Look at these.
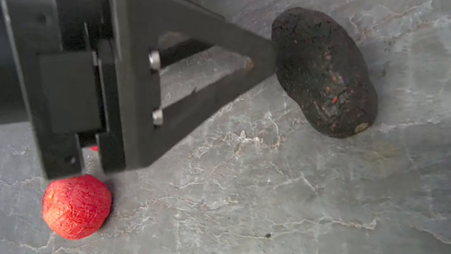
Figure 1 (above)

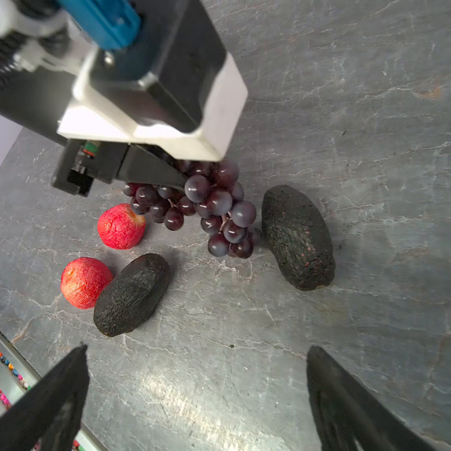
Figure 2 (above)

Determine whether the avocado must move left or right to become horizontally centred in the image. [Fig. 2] right
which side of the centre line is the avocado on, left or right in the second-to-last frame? right
